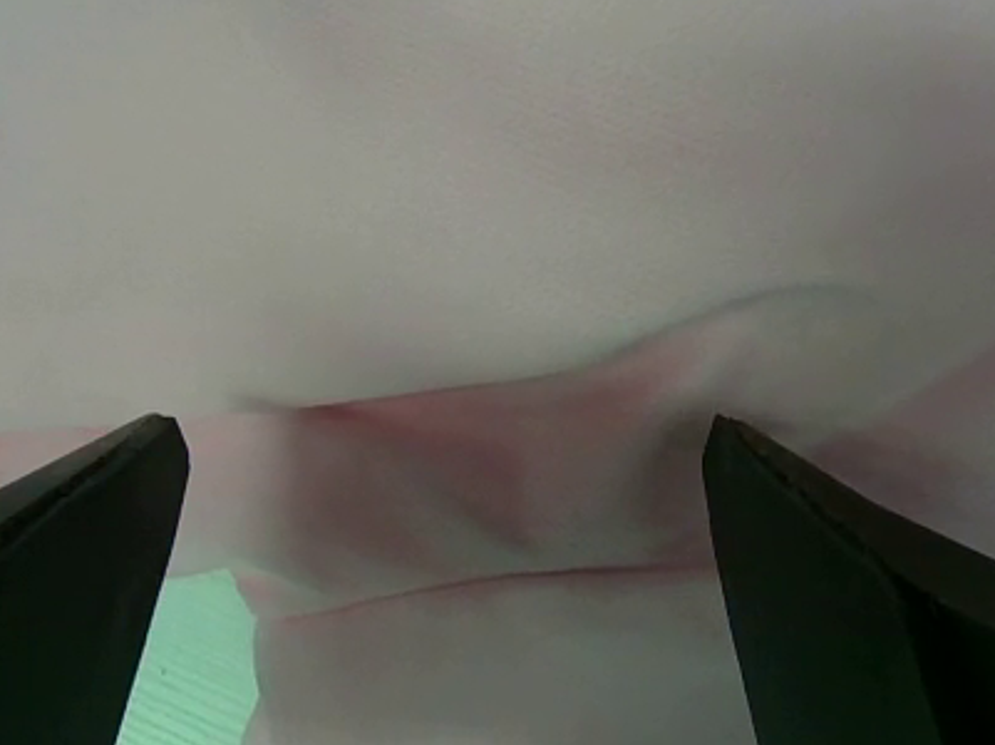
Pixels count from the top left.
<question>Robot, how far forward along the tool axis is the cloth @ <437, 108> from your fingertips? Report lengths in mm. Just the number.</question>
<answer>43</answer>
